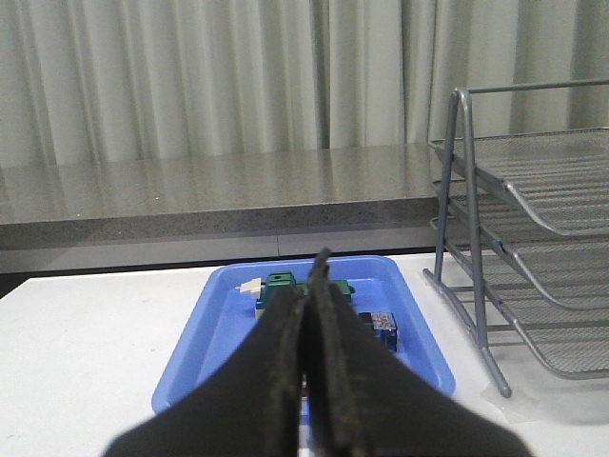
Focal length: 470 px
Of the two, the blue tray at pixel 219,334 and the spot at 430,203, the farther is the spot at 430,203.
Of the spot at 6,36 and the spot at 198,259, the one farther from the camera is the spot at 6,36.
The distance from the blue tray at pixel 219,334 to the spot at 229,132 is 859 mm.
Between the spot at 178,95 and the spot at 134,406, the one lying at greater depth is the spot at 178,95.
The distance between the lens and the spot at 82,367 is 513 mm.
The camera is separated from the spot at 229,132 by 1323 mm.
